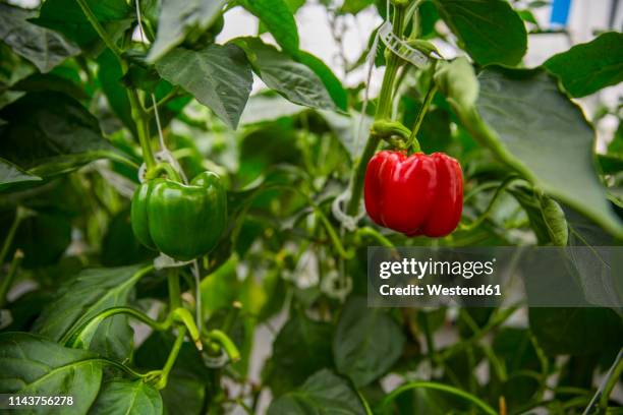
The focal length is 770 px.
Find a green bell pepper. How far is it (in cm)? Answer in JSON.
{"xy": [180, 215], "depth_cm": 68.6}
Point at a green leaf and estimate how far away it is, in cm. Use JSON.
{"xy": [545, 139], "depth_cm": 53.4}
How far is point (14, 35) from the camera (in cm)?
79.3
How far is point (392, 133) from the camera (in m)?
0.698
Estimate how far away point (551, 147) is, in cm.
52.5
